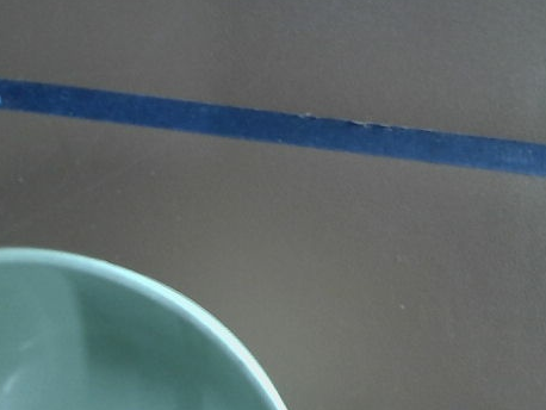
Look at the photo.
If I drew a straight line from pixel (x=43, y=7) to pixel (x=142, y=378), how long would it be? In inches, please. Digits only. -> 4.9
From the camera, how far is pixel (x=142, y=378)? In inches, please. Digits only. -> 6.8
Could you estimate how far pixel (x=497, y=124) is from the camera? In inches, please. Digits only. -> 6.9
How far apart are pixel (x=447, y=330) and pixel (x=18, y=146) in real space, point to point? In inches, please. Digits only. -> 6.0
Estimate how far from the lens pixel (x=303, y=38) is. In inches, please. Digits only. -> 7.1
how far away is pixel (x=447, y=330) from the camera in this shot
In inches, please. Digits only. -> 6.9
